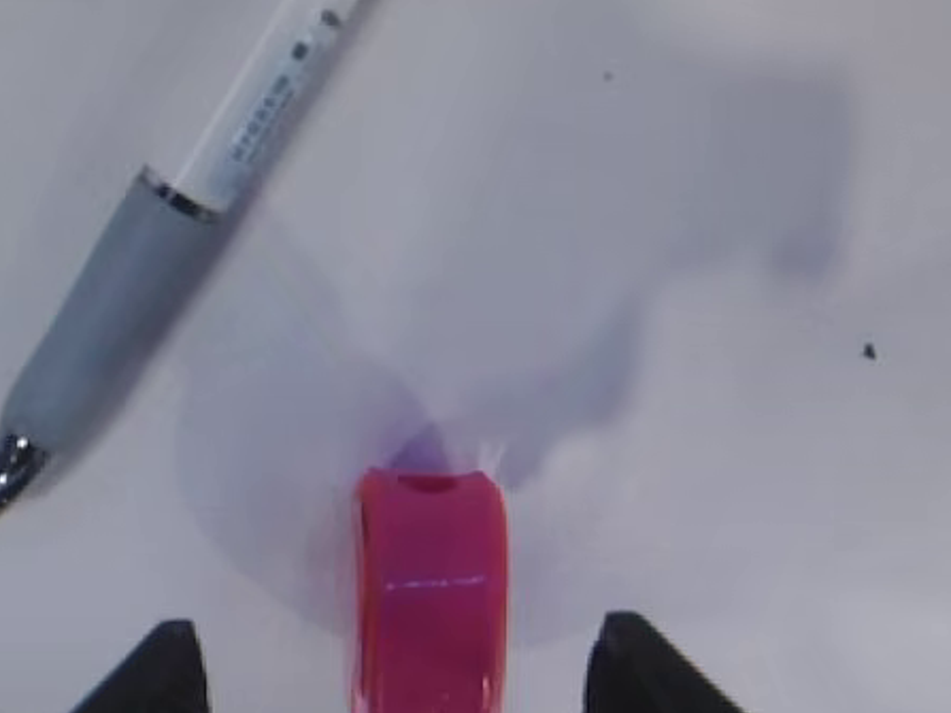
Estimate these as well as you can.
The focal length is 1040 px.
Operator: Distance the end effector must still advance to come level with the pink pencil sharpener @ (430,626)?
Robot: 0.009 metres
